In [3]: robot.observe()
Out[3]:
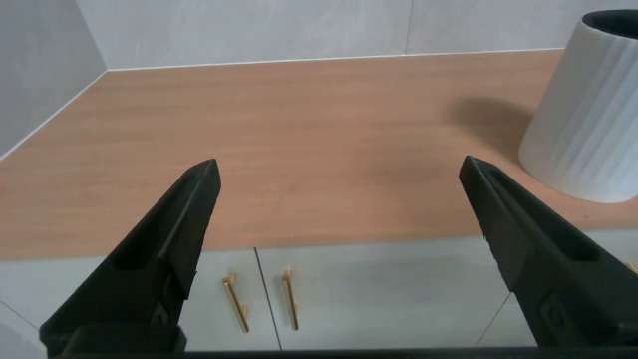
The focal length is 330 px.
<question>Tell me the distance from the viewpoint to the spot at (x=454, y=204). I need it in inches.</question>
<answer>Approx. 17.2 in.</answer>
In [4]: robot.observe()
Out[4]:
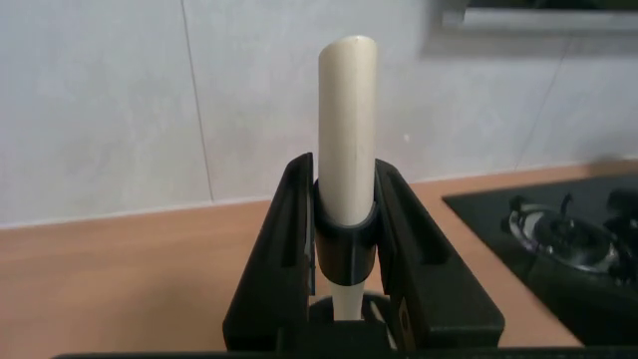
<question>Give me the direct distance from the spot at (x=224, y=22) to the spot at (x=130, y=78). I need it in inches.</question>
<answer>Approx. 7.2 in.</answer>
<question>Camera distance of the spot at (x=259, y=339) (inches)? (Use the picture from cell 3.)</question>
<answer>Approx. 24.9 in.</answer>
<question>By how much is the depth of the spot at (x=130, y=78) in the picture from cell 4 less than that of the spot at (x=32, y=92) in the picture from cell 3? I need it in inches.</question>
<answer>3.4 in.</answer>
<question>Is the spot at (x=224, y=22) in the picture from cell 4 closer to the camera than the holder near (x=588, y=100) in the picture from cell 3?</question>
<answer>No.</answer>
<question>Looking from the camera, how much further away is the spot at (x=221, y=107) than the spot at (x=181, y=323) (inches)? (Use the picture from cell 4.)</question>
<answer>Approx. 6.5 in.</answer>
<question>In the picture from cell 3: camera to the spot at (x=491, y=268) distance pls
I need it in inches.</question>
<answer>Approx. 19.1 in.</answer>
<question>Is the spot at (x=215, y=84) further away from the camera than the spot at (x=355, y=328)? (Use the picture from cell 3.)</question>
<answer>Yes.</answer>
